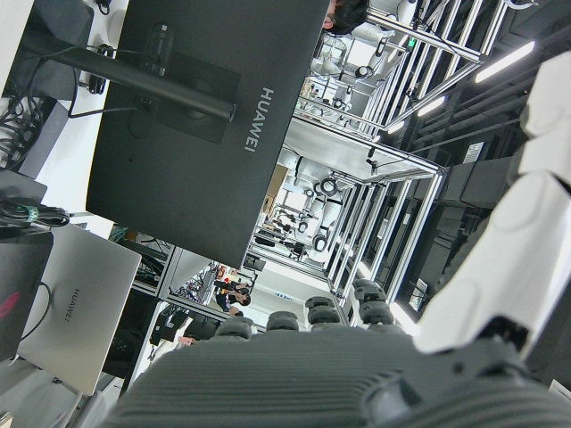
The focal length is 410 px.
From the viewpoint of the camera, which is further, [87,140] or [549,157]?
[87,140]

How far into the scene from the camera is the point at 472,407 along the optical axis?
0.263ft

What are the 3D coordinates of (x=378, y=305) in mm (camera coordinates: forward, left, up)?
(181, -40, -39)

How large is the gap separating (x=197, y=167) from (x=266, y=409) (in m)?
0.66

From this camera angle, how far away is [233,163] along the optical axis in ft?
2.32

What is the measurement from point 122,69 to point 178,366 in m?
0.60

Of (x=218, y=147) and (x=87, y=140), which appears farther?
(x=87, y=140)

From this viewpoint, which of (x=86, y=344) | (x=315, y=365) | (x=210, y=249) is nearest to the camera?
(x=315, y=365)

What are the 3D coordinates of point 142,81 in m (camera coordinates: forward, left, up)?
(0.612, 0.214, 0.201)

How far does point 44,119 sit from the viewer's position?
0.69 metres

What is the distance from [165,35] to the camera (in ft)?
2.22

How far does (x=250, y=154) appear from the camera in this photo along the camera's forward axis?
70.2cm

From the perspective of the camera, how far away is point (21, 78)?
627 mm

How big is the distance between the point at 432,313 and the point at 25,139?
0.76m

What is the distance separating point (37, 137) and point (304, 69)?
1.497 feet

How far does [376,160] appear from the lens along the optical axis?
86.76 inches

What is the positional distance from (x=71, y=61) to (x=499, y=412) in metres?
0.69

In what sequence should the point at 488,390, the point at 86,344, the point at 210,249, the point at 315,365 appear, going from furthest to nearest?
the point at 86,344
the point at 210,249
the point at 315,365
the point at 488,390

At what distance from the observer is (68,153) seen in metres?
0.83

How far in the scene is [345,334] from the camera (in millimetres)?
119

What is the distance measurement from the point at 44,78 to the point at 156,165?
22.4 cm

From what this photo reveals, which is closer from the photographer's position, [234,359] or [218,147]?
[234,359]

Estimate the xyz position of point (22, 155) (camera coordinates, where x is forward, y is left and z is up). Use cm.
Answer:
(67.9, 43.5, 10.1)
